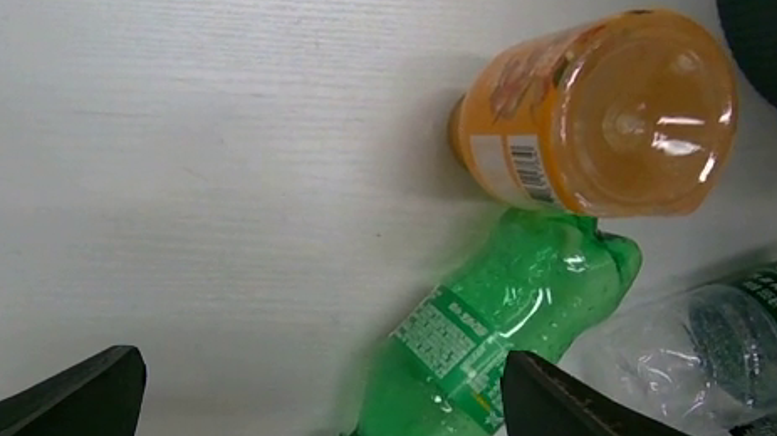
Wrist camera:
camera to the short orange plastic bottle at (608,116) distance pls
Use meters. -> About 0.184m from the camera.
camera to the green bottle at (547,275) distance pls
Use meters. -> About 0.260m from the camera.
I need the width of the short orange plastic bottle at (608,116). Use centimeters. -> 5.3cm wide.
